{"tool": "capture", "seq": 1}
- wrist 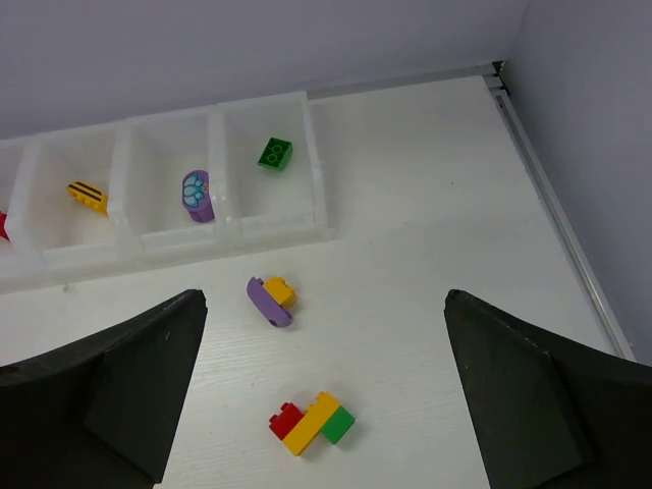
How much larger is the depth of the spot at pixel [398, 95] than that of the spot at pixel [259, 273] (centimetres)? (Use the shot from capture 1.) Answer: 12.0
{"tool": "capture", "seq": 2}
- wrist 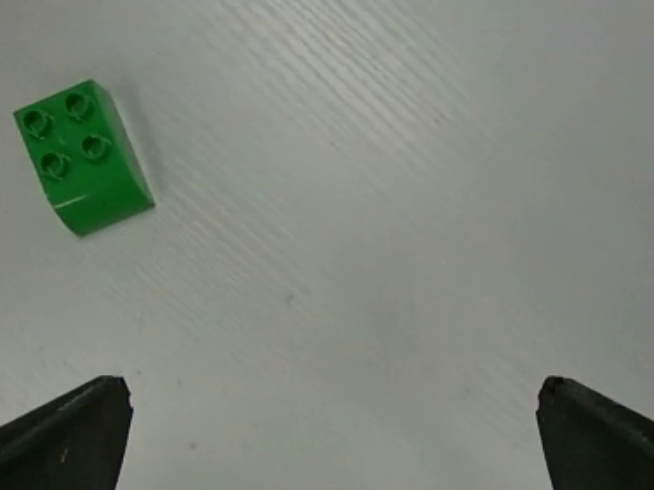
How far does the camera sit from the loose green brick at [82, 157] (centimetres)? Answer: 24.5
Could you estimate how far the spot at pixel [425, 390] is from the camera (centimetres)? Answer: 25.8
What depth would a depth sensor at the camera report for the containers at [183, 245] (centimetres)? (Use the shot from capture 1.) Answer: 48.1
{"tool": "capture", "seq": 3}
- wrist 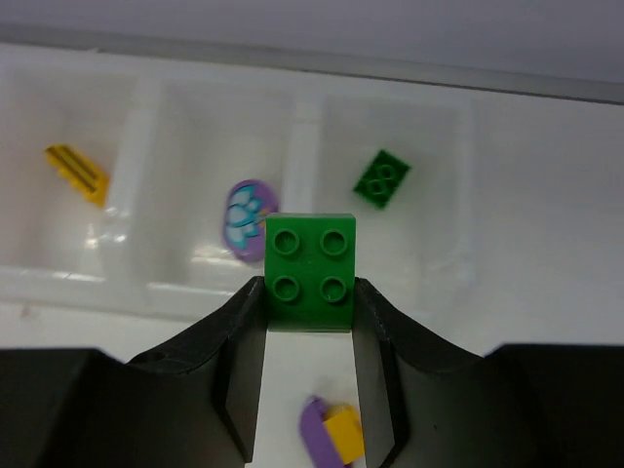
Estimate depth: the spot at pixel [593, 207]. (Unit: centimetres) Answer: 34.6
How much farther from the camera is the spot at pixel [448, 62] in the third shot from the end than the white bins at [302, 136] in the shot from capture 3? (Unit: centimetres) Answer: 35.8
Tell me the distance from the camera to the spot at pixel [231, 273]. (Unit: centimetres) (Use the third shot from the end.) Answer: 49.7
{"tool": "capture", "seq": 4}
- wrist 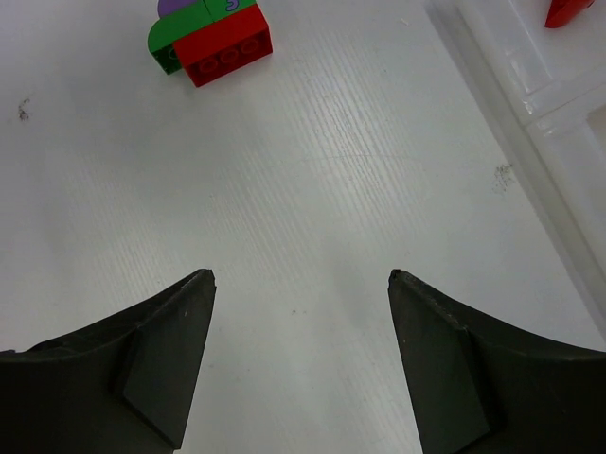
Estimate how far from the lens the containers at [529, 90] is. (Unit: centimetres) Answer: 23.1
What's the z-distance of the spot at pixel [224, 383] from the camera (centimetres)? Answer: 25.4
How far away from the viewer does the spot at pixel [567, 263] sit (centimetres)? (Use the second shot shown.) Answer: 25.8
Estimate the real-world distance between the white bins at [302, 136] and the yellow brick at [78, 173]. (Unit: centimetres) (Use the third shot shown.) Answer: 18.9
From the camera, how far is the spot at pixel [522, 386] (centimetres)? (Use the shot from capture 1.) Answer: 8.9
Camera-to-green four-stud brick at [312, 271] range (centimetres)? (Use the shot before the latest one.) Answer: 13.2
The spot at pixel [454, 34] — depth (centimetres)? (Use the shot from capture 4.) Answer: 27.1
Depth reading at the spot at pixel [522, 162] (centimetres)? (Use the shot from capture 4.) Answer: 26.0
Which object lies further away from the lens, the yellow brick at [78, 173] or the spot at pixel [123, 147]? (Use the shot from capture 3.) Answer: yellow brick at [78, 173]
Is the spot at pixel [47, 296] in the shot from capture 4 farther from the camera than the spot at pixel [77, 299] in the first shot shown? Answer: No
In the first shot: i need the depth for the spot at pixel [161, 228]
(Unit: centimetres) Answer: 52.9
